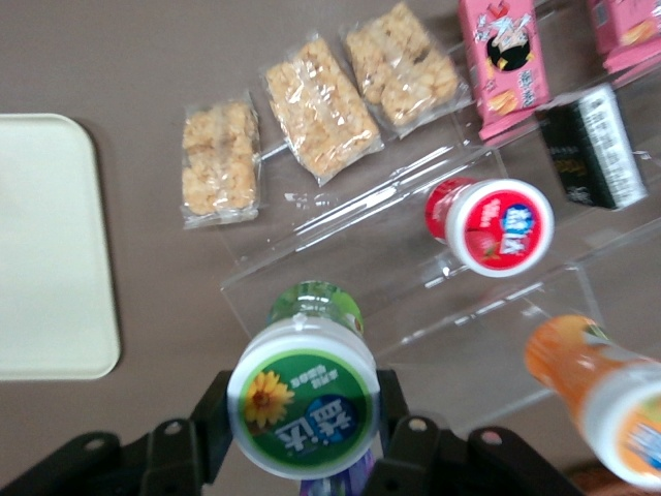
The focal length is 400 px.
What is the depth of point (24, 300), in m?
0.41
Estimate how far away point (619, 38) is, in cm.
29.6
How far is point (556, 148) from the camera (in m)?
0.27
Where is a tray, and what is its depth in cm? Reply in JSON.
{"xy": [46, 248], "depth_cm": 39.6}
